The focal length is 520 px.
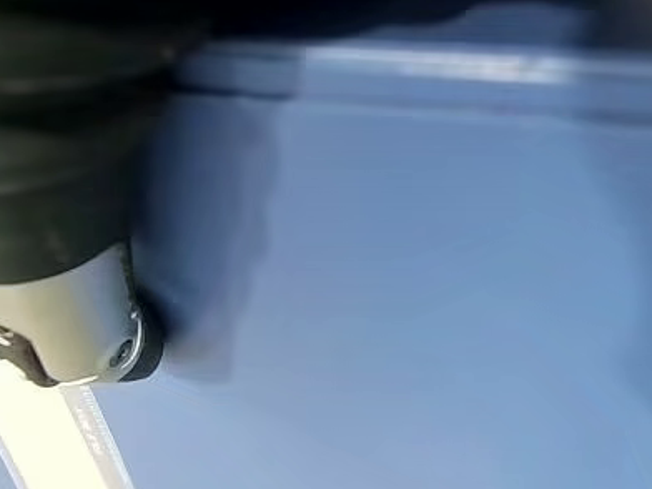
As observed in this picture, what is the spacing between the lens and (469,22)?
0.213ft

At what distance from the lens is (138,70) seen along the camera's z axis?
0.062m

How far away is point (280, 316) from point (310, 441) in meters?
0.030

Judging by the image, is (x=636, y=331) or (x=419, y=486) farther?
(x=419, y=486)

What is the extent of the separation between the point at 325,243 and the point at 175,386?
5.4cm

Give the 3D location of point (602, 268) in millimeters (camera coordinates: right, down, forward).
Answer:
(37, 3, 74)

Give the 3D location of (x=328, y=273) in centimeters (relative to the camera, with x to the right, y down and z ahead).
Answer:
(0.0, 0.5, 8.7)

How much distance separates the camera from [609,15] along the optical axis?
0.209 feet

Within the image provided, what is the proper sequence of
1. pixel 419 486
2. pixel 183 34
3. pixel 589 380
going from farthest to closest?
pixel 419 486
pixel 589 380
pixel 183 34

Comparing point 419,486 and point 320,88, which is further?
point 419,486

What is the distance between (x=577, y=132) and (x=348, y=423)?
0.216 feet

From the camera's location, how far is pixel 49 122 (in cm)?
5.9

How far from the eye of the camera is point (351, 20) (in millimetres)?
66

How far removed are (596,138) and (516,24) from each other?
17mm

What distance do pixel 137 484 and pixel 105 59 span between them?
111 millimetres

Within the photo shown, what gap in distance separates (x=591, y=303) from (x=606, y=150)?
2.5 centimetres

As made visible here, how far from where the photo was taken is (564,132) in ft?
0.208

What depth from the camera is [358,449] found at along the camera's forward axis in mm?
106

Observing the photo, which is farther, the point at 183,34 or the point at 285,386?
the point at 285,386

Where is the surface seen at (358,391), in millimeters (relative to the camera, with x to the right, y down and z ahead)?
(6, 27, 97)

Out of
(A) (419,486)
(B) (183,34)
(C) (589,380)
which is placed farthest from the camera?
(A) (419,486)

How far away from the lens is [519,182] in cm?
6.9

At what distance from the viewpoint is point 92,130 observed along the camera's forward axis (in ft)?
0.212
